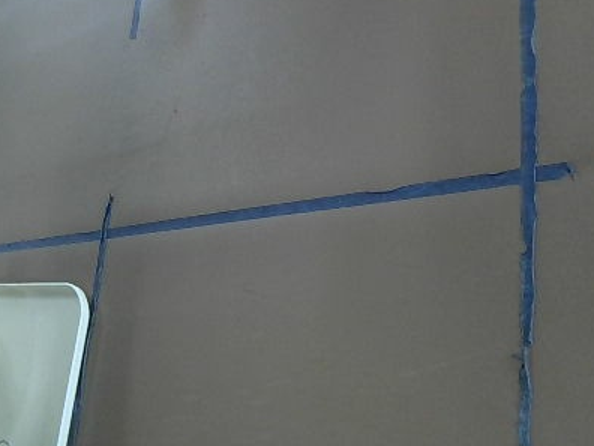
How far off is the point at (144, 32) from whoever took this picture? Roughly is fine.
70 cm
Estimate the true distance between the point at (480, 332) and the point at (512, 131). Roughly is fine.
13 cm
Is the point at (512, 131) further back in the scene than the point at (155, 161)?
no
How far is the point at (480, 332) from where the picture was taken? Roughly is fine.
41 cm
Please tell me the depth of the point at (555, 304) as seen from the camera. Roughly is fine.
39 cm
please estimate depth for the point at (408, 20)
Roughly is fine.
51 cm
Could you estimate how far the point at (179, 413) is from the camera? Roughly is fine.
54 cm
